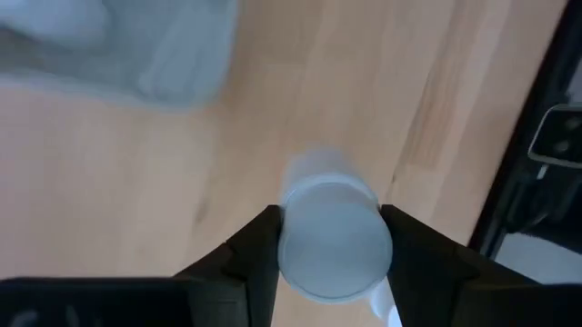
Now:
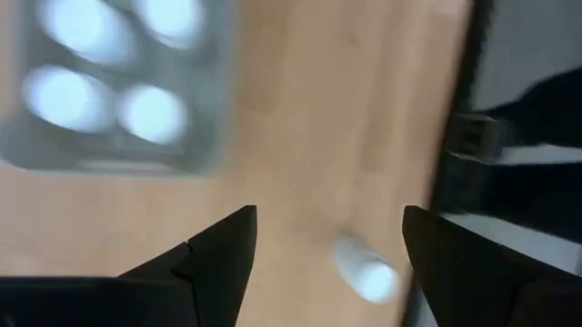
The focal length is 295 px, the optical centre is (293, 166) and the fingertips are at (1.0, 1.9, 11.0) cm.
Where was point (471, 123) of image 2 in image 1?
[564, 117]
